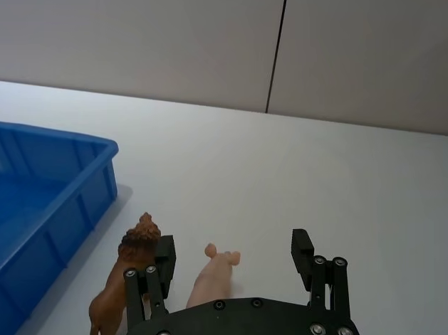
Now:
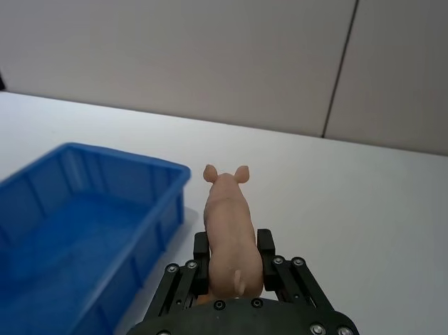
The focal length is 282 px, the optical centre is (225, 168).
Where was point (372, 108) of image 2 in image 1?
[309, 82]
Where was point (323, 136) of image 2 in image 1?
[266, 111]
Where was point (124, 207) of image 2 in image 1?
[52, 188]
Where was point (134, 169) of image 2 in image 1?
[58, 146]
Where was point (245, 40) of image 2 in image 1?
[181, 12]
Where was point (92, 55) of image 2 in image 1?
[13, 26]
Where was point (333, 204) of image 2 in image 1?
[270, 174]
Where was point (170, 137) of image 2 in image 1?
[107, 116]
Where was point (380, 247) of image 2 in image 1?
[311, 211]
